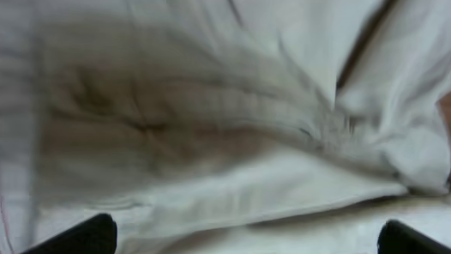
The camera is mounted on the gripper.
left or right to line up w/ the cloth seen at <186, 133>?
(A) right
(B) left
B
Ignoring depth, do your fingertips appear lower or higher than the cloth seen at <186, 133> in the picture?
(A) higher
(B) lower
B
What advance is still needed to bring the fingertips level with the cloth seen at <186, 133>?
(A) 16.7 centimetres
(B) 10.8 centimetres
B
